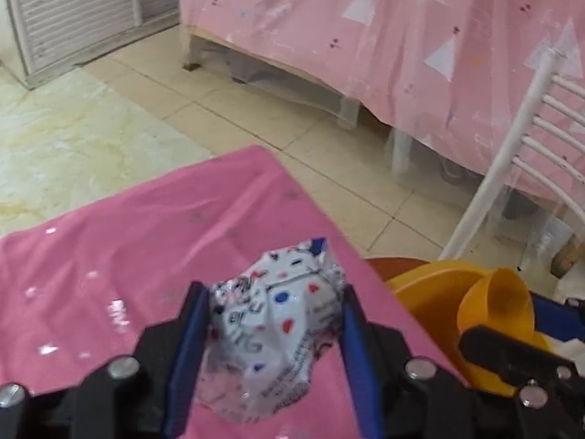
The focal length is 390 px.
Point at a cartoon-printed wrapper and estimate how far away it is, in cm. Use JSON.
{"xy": [274, 317], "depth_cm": 9.6}
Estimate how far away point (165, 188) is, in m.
0.298
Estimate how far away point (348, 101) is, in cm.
139.1
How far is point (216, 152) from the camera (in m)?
1.487
